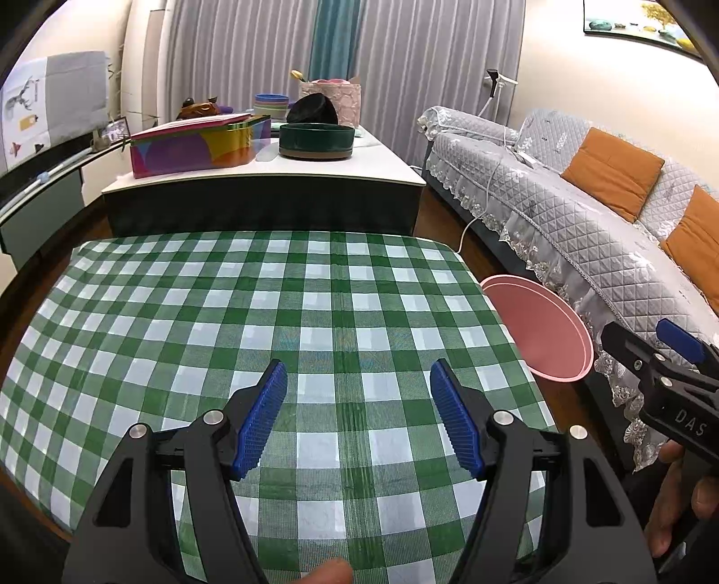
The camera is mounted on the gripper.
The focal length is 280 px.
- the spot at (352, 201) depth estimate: 41 cm
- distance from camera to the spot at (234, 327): 27 cm
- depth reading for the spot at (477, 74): 159 cm
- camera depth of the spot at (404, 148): 203 cm
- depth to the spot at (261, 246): 38 cm
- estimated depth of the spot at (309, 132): 40 cm
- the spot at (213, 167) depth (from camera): 37 cm
